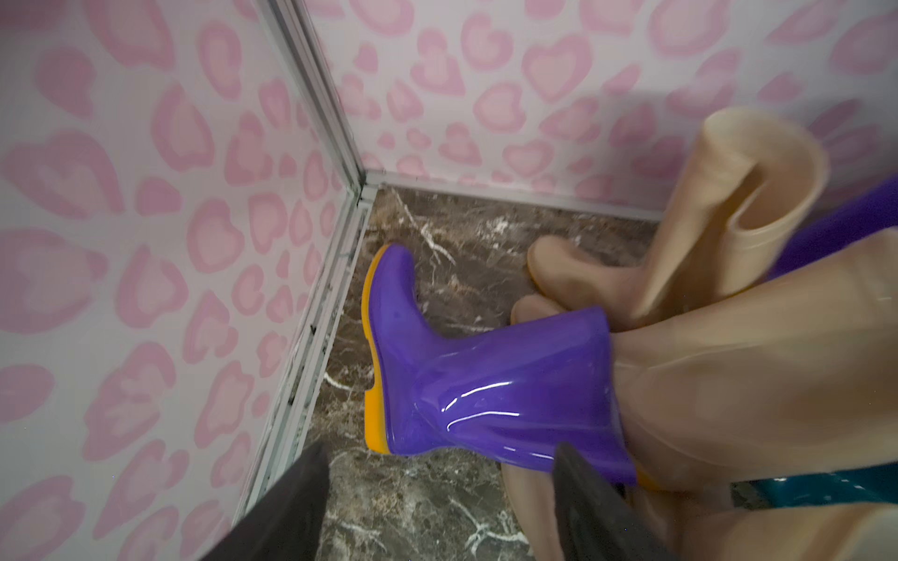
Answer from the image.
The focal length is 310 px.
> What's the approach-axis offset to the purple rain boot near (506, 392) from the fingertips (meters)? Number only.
0.178
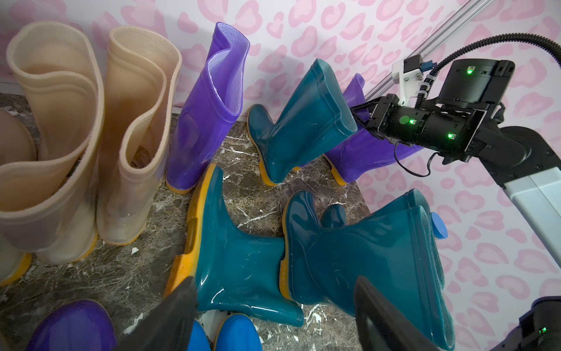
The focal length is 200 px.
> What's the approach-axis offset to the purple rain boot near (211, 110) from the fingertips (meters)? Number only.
0.154
